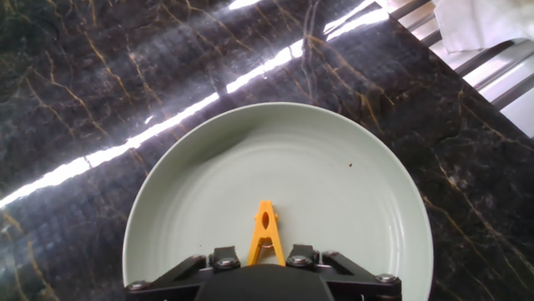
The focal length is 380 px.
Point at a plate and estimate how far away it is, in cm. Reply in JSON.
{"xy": [284, 153], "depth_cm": 29.3}
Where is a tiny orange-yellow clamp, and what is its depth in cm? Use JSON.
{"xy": [265, 230], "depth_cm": 26.0}
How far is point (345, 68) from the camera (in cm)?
32.9
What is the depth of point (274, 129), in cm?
29.3
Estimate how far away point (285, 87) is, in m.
0.326
